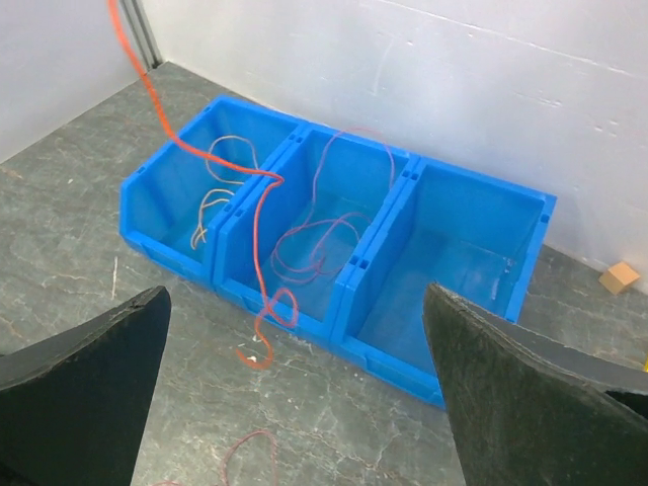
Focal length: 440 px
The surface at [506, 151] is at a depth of 0.54 m.
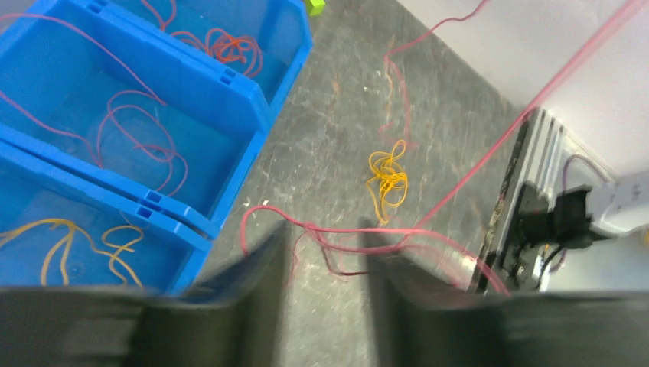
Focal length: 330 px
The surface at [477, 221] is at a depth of 0.59 m.
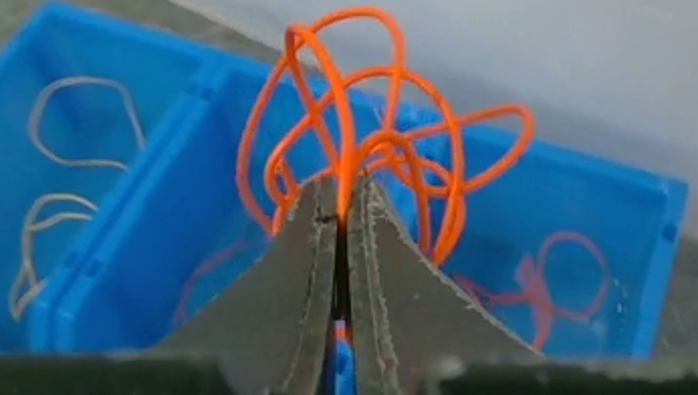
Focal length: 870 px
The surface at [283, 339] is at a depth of 0.08 m.
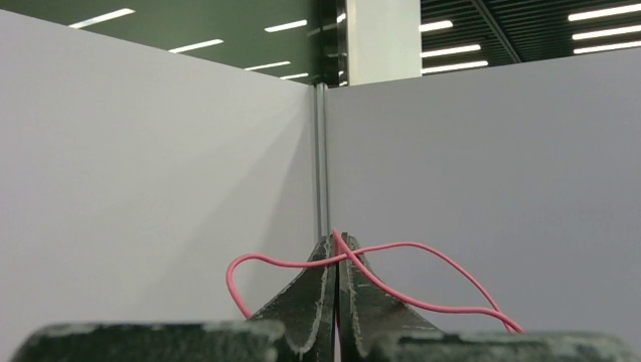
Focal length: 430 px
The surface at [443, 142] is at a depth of 0.87 m.
